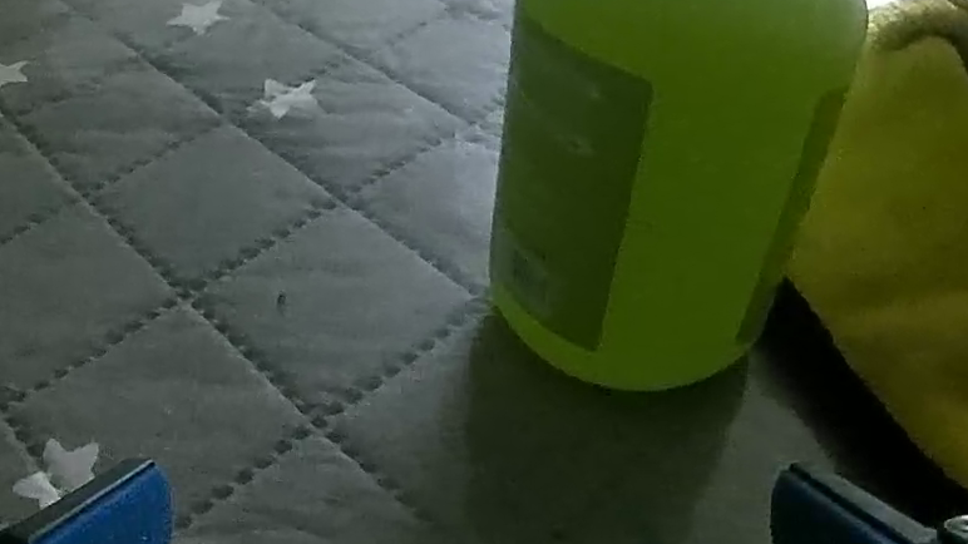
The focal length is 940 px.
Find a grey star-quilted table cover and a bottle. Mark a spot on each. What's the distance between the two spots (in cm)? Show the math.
Grey star-quilted table cover: at (132, 159), depth: about 25.6 cm
Bottle: at (682, 47), depth: about 14.5 cm
Offset in the image plane: about 13.3 cm
Depth offset = 25.6 - 14.5 = 11.1 cm
Distance = sqrt(offset in the image plane^2 + depth offset^2) = sqrt(13.3^2 + 11.1^2) = 17.3 cm
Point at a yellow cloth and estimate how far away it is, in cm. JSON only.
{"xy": [947, 222], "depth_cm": 19.5}
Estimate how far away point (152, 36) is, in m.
0.311
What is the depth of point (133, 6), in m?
0.328
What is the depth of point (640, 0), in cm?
14.6
